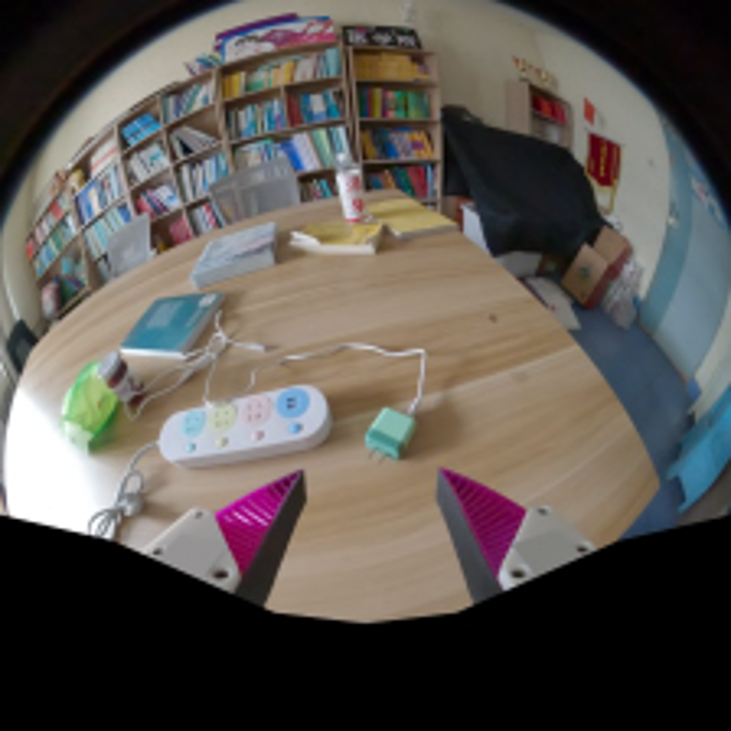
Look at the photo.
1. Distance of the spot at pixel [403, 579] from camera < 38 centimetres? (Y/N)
Y.
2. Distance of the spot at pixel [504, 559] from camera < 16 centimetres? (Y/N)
Y.
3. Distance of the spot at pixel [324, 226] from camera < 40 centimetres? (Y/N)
N.
